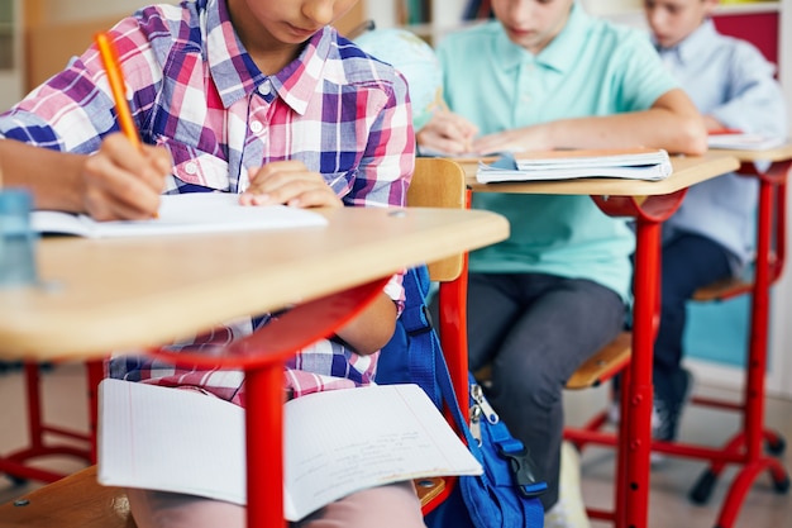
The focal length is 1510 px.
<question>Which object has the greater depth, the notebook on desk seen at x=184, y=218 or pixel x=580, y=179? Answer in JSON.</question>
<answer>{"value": "pixel x=580, y=179"}</answer>
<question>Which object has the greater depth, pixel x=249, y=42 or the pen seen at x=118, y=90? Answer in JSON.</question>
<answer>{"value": "pixel x=249, y=42"}</answer>
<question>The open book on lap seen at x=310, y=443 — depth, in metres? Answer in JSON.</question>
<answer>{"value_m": 1.377}</answer>
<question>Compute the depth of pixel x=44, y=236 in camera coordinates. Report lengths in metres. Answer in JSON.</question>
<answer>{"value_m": 1.212}</answer>
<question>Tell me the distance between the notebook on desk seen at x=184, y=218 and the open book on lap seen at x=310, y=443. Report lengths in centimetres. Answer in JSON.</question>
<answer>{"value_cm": 24.6}</answer>
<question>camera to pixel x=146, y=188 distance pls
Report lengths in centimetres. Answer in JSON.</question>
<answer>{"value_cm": 122.1}</answer>
